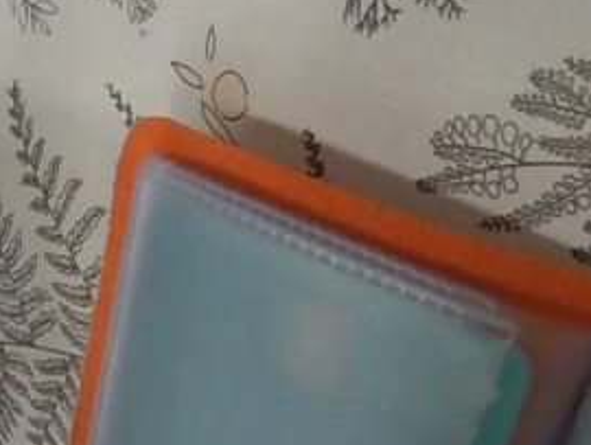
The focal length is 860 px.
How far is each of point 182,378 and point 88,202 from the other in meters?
0.046

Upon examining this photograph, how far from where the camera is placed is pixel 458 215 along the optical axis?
10.8 centimetres

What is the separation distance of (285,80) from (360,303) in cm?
3.7

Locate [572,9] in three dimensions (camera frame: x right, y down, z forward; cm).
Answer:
(3.1, -2.3, 9.7)

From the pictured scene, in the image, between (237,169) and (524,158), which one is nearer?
(524,158)

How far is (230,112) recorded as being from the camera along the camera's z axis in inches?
5.16

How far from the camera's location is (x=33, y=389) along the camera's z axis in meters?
0.175

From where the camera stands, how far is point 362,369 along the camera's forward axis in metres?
0.104

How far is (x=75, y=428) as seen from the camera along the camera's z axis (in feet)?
0.535

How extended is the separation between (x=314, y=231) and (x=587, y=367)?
0.123 feet

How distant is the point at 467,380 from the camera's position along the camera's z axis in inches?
3.78

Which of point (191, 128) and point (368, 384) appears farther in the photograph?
point (191, 128)

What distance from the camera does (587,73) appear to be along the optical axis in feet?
0.315

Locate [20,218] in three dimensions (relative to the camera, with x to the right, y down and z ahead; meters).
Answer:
(-0.054, -0.001, 0.170)

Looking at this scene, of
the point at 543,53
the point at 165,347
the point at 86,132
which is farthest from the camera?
the point at 86,132

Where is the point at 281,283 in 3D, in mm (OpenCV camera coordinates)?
(-2, 8, 111)

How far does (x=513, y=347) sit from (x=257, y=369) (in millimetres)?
37

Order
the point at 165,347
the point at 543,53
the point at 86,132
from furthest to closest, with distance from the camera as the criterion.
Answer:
the point at 86,132 → the point at 165,347 → the point at 543,53

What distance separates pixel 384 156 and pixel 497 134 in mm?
17

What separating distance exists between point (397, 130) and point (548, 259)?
0.026 meters

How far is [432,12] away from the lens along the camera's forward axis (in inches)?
4.24

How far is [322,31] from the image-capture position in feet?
0.390

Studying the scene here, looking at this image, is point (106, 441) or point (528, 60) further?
point (106, 441)
